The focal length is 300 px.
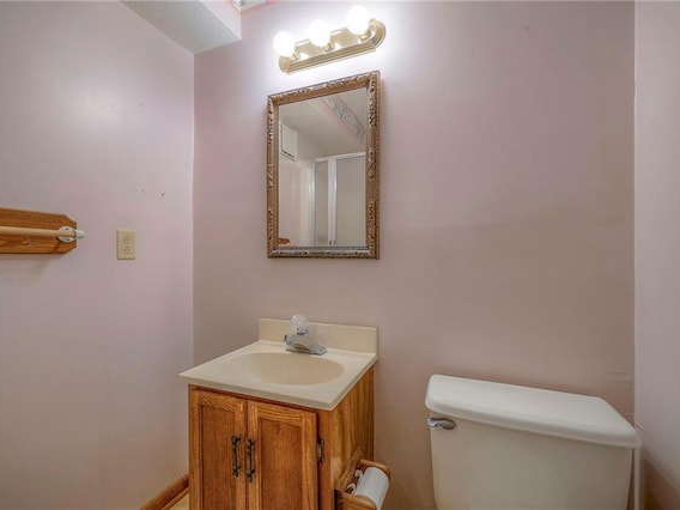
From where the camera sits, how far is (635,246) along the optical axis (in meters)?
0.87

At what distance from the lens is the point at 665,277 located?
76 centimetres

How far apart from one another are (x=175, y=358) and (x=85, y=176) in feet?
2.79

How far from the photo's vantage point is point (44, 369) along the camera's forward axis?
0.94 metres

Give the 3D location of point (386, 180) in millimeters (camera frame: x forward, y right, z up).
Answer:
(1131, 173, 283)

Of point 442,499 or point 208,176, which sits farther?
point 208,176

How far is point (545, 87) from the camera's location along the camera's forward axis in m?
0.95

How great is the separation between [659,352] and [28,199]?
183 cm

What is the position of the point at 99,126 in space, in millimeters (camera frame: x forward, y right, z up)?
(1084, -881, 471)

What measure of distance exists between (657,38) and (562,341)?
0.86 metres

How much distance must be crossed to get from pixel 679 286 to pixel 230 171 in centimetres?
154

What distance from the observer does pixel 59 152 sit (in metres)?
0.97

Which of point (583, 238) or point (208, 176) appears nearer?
point (583, 238)

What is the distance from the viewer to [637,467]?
2.58 ft

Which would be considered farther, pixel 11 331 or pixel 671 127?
pixel 11 331

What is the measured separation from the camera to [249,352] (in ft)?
3.88

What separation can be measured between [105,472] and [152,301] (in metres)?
0.64

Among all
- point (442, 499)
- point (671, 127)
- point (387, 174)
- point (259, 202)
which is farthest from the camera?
point (259, 202)

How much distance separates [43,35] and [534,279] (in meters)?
1.74

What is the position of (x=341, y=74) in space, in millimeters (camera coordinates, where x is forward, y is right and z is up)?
(1182, 5, 714)

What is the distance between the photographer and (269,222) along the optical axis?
1283 mm

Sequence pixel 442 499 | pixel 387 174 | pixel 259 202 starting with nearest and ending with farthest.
pixel 442 499, pixel 387 174, pixel 259 202

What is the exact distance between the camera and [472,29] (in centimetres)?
103
